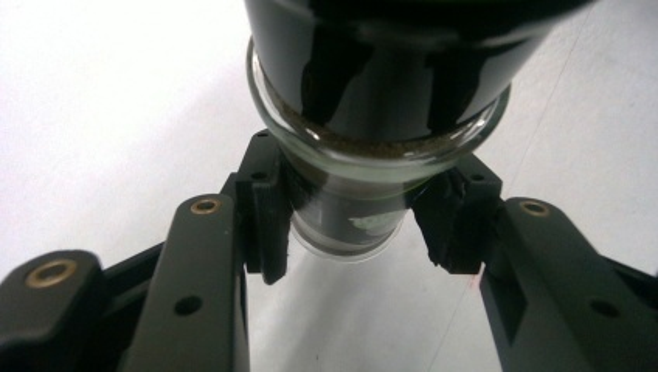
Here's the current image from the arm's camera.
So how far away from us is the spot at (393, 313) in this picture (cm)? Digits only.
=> 14.9
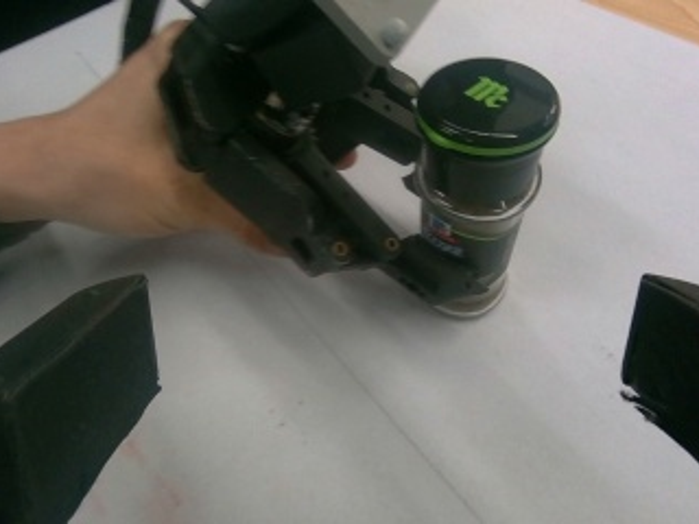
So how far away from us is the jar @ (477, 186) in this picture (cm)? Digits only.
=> 14.2
